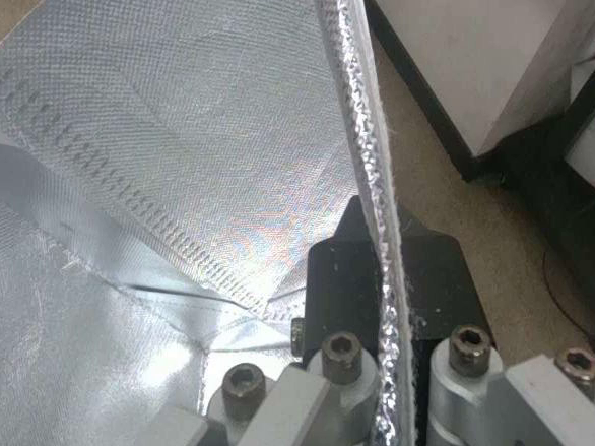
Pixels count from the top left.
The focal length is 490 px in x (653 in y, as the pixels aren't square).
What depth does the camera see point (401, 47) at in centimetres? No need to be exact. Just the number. 119
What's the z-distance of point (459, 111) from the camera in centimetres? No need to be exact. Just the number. 109
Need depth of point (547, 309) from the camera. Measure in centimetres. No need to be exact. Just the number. 100
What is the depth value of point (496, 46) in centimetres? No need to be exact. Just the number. 97
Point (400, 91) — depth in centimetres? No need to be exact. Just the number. 118
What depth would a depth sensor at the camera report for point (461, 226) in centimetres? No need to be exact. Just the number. 104
